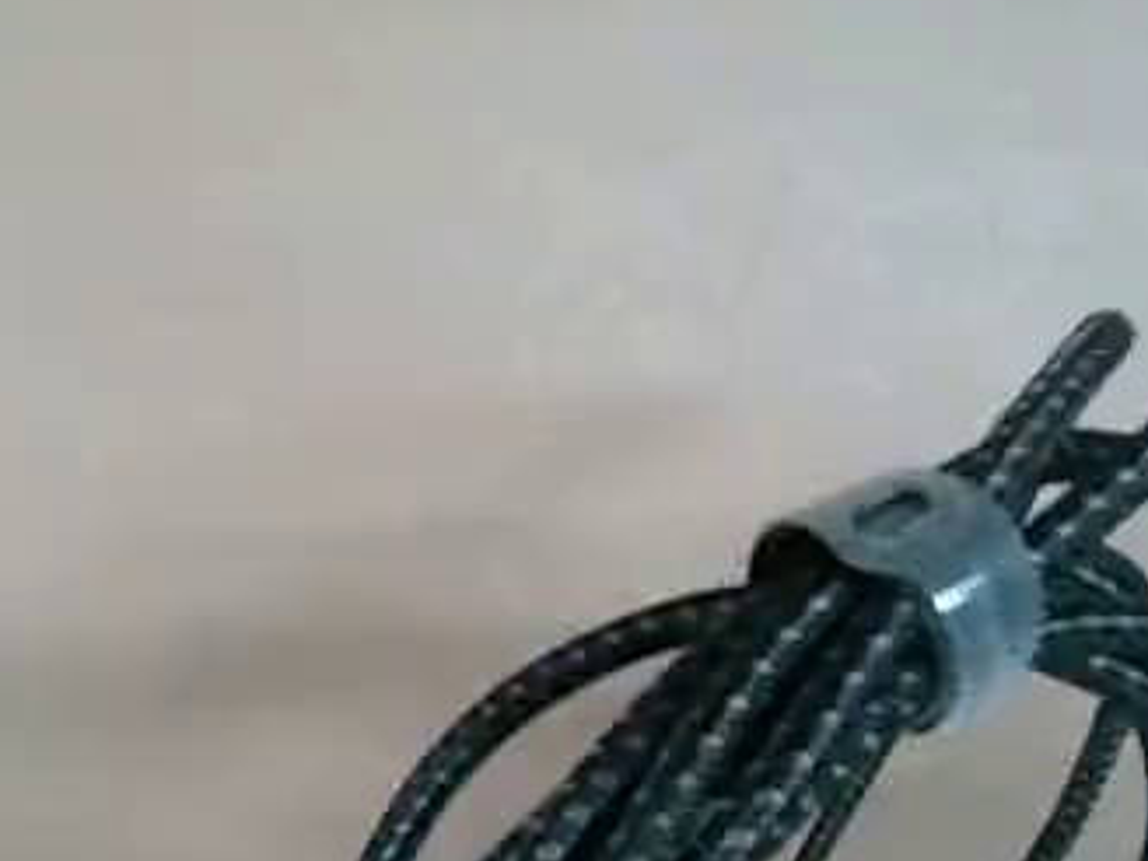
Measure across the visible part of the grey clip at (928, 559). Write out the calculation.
Actual span ≈ 2.3 cm
Endpoints: (870, 481), (1015, 675)
Apparent span = sqrt((1015 - 870)^2 + (675 - 481)^2) = 242 px
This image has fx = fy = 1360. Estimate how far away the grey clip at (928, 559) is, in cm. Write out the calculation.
Depth = focal length * actual span / apparent span = 1360 * 2.3 / 242 = 12.9 cm
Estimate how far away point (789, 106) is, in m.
0.309
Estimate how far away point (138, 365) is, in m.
0.302
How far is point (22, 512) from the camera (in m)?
0.303
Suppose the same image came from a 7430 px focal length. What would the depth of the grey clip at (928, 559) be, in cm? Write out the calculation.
Depth = focal length * actual span / apparent span = 7430 * 2.3 / 242 = 70.6 cm
